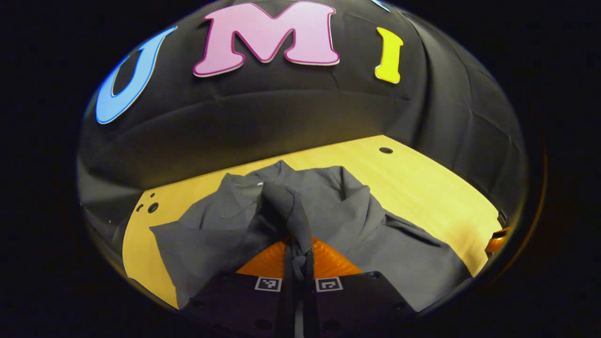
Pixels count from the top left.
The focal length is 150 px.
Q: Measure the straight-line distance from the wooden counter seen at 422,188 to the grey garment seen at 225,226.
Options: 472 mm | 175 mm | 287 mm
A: 472 mm
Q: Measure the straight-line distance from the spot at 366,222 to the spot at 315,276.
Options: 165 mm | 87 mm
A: 165 mm
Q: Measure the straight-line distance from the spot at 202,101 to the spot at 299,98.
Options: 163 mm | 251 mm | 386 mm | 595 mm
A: 251 mm
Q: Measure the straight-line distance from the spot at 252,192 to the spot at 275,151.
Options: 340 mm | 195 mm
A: 195 mm
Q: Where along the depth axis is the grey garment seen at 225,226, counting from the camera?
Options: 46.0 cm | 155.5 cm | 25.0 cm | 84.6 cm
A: 25.0 cm
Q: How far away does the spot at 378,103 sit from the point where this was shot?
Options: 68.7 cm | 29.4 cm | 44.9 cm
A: 44.9 cm
